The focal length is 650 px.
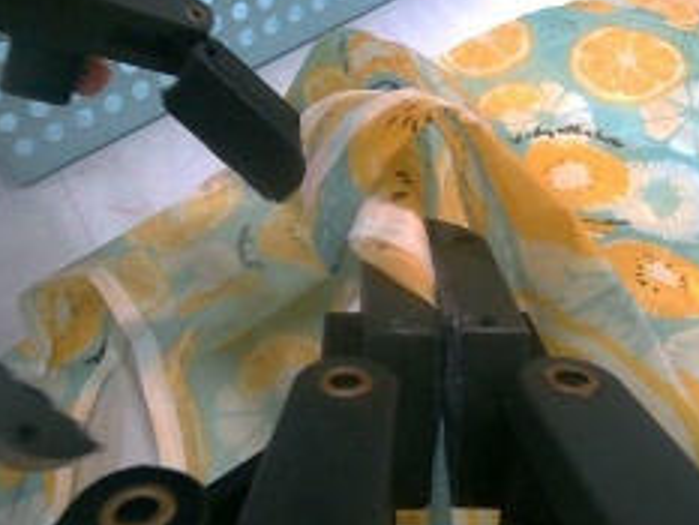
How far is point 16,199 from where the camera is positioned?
1.024 feet

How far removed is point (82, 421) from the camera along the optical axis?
0.237 m

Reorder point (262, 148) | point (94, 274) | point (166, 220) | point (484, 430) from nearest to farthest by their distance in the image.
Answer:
point (484, 430) → point (262, 148) → point (94, 274) → point (166, 220)

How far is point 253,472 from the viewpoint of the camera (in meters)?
0.067

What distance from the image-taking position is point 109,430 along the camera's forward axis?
0.234 metres

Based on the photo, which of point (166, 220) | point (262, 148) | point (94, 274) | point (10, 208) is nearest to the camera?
point (262, 148)

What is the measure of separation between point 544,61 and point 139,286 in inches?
8.42

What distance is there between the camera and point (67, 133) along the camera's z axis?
0.306 metres

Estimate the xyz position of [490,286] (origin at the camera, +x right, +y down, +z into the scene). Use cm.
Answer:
(1.9, 0.3, 8.8)

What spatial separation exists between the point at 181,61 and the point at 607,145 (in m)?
0.197

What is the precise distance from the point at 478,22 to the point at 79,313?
24.9cm

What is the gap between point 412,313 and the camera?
0.278 feet

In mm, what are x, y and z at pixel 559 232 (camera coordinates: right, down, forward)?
(49, -7, 150)

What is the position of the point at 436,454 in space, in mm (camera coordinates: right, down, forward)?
(11, 24, 83)

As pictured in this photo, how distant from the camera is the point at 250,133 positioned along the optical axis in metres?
0.164

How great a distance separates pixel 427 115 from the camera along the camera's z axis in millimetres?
127

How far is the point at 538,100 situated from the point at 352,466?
0.274 meters

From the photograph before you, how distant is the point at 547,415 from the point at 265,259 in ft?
0.638

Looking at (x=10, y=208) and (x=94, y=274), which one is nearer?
(x=94, y=274)

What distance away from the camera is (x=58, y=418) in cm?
11.1

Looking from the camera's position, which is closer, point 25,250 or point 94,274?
point 94,274

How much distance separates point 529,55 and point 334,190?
212 millimetres

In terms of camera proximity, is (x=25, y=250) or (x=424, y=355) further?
(x=25, y=250)
